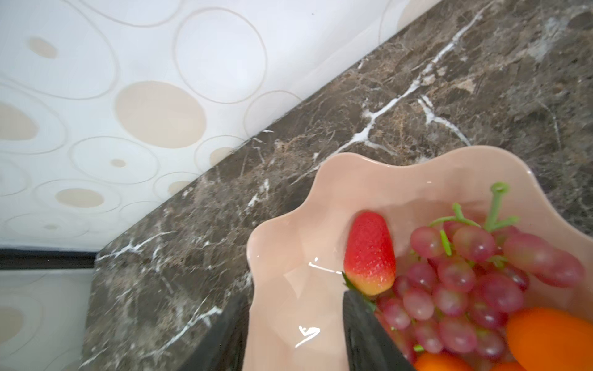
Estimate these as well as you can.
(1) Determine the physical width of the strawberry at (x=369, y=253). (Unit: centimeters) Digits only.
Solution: 3.8
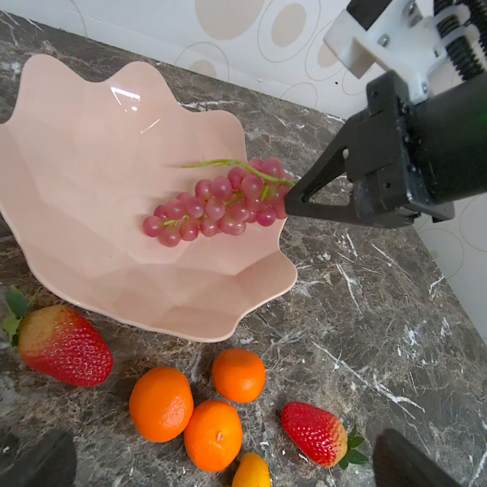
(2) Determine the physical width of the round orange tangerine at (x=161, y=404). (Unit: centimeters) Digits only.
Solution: 4.0
